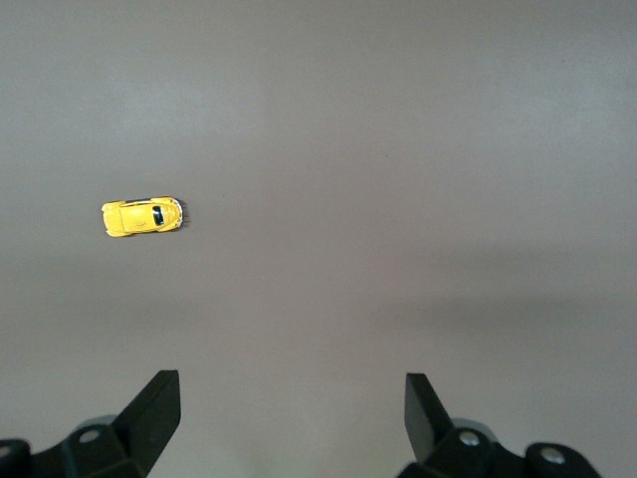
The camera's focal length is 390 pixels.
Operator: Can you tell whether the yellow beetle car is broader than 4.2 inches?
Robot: no
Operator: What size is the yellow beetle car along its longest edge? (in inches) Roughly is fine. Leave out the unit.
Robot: 4
